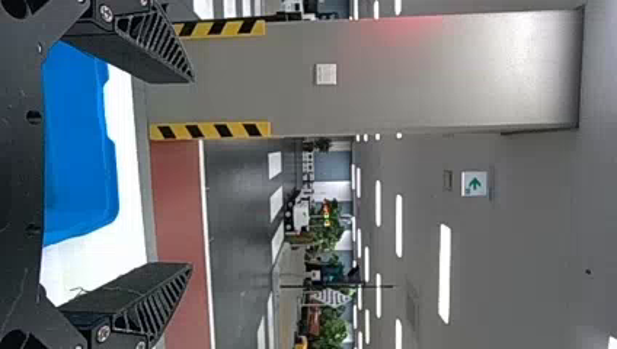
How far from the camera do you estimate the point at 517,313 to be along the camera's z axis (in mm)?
2555

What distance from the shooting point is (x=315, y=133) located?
78.36 inches

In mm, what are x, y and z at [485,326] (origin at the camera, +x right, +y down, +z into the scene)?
(1736, 1510, 3069)

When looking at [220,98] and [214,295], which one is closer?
[220,98]

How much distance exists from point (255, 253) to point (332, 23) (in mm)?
4241

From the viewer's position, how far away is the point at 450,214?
394.7 centimetres

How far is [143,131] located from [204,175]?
1.18 m

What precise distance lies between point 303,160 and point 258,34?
11534mm

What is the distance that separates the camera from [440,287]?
4149 mm

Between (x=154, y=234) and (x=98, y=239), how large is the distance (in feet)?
6.18

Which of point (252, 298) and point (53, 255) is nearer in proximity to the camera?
point (53, 255)

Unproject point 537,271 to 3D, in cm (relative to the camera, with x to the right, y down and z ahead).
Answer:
(168.7, 72.3, 229.9)

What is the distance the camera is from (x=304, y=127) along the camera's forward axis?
1.99 m

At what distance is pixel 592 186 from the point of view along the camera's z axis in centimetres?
181.6

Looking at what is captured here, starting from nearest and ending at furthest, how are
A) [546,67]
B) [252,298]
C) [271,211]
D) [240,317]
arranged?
[546,67] < [240,317] < [252,298] < [271,211]

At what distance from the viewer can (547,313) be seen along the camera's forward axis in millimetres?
2198

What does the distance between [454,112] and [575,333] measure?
157.8 cm

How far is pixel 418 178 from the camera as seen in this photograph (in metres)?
5.32

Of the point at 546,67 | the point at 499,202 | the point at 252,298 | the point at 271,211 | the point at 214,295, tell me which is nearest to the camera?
the point at 546,67

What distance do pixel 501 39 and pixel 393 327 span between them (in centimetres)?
624.9

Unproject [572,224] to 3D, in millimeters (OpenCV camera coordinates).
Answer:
(1663, 324, 1966)

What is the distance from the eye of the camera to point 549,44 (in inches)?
74.62

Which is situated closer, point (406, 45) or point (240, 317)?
point (406, 45)
